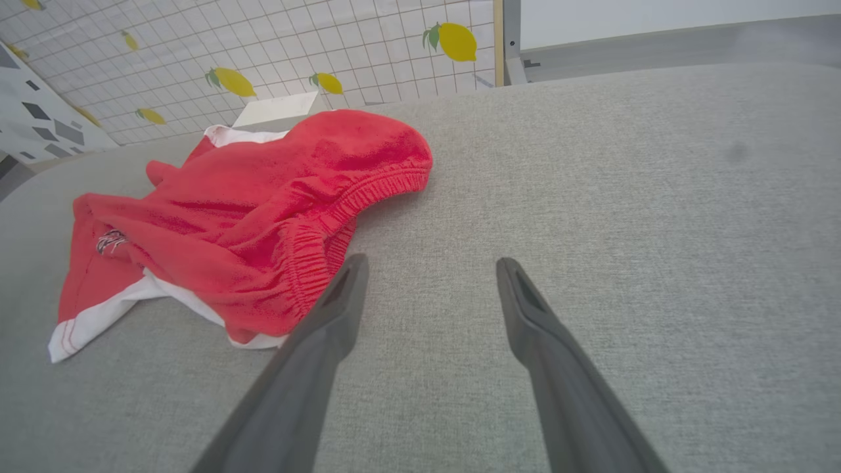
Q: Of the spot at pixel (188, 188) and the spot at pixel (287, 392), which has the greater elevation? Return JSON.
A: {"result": "spot at pixel (287, 392)"}
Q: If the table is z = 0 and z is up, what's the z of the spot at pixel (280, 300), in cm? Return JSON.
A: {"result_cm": 3.0}
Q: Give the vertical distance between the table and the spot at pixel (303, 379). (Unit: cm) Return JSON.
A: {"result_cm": 10.7}
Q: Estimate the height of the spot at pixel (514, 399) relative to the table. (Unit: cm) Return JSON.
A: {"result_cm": 0.0}
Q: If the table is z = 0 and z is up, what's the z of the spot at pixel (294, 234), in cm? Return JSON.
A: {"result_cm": 4.0}
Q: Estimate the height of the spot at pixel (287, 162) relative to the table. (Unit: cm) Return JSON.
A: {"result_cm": 4.3}
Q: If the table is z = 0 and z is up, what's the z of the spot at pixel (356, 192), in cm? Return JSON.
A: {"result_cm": 3.2}
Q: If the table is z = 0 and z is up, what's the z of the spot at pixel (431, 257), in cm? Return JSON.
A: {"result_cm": 0.0}
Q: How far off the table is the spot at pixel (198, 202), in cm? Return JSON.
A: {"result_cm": 3.5}
